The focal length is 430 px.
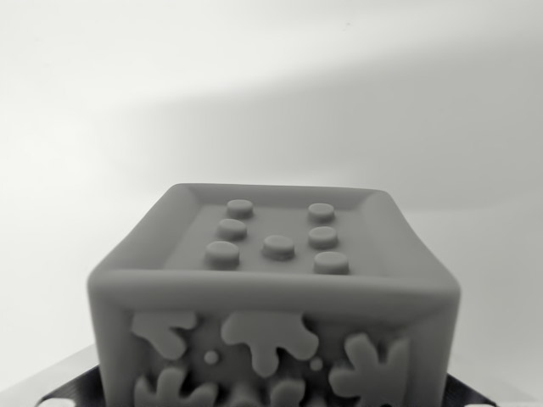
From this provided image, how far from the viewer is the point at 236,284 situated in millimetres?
70

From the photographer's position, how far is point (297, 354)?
0.07 meters

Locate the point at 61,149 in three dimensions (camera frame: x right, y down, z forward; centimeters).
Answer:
(-9.8, -2.5, 19.7)

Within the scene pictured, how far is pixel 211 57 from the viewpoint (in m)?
0.18

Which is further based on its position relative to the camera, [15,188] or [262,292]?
[15,188]

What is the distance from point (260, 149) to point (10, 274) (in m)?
0.14

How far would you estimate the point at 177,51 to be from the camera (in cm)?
18.5

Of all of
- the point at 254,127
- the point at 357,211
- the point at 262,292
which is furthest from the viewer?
the point at 254,127

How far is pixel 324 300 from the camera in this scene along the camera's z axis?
0.230ft

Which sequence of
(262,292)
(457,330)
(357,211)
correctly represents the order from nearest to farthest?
(262,292), (357,211), (457,330)

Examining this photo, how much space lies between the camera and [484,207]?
204mm

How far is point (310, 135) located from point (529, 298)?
0.453 feet

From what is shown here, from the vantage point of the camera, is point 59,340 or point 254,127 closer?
point 254,127

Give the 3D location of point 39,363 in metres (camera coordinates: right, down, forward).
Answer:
(-0.126, 0.084, 0.229)

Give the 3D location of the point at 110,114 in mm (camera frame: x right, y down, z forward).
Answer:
(-74, -40, 192)

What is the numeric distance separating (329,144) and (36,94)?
131 mm

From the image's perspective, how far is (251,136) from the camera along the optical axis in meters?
0.20

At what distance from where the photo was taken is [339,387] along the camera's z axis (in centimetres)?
7.5

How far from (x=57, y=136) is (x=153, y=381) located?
0.506ft

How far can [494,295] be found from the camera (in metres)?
0.22

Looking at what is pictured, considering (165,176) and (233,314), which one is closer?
(233,314)

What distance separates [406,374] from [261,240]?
0.04 meters

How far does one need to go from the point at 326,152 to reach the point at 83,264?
13.0 cm
